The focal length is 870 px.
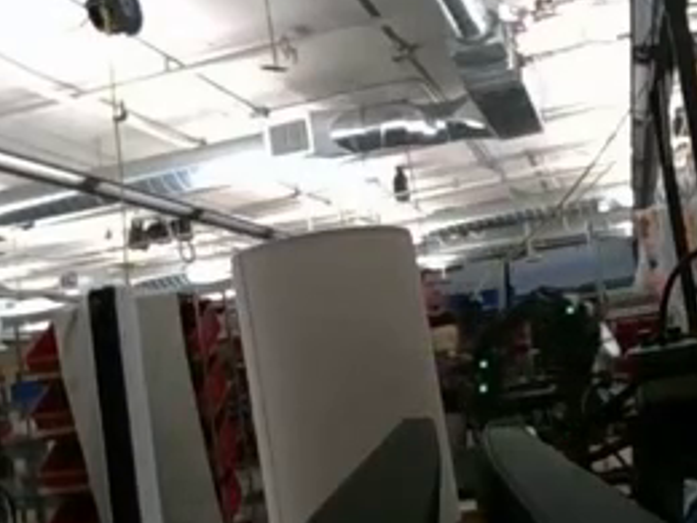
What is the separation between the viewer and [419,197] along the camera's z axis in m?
5.977

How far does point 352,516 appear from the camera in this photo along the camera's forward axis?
76mm

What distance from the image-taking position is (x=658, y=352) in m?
0.624

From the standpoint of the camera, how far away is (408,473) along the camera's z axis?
3.34 inches

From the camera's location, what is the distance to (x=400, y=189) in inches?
235.90

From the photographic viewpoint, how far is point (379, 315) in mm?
693

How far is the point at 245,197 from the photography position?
19.660 feet

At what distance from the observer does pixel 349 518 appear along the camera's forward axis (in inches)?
2.95

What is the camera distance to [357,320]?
689 mm
